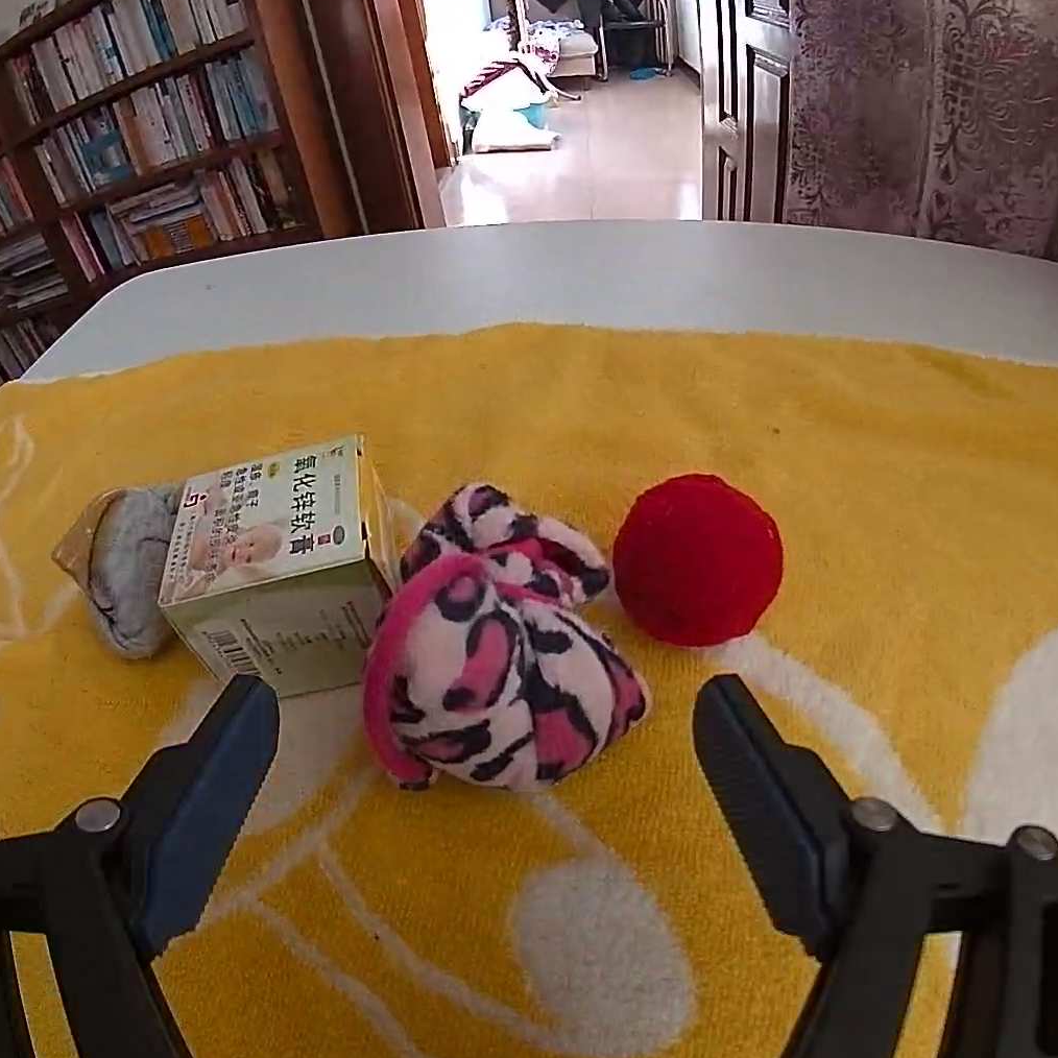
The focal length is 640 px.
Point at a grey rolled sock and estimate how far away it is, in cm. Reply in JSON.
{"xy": [133, 568], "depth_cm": 15.4}
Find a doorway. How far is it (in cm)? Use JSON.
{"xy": [581, 9], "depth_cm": 305.1}
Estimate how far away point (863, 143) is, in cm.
48.8
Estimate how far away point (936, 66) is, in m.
0.257
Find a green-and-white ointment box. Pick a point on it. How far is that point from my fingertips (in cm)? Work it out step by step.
Where the fingertips would meet: at (488, 689), depth ≈ 12.9 cm
Green-and-white ointment box: at (279, 568), depth ≈ 13.0 cm
Forward = object depth - fingertip depth = 13.0 - 12.9 = 0.1 cm
Right of the fingertips ≈ -4.4 cm
Down from the fingertips ≈ -2.5 cm
Total distance = √(forward² + right² + down²) = √(0.1² + (-4.4)² + (-2.5)²) = 5.1 cm
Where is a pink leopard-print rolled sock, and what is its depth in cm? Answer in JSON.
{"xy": [503, 667], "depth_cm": 11.1}
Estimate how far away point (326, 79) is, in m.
1.185
